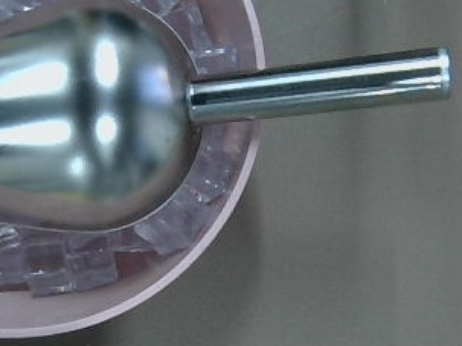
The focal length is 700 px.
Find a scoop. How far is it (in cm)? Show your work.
Pixel: (55, 118)
Edges: (109, 1), (174, 191)
Size in pixels = sqrt((174 - 109)^2 + (191 - 1)^2) = 201 px
Actual size ≈ 7.7 cm
Depth = focal length * actual size / size in pixels = 700 * 7.7 / 201 = 26.8 cm
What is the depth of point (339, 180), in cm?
37.1
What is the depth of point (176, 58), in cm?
26.9
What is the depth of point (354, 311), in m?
0.369
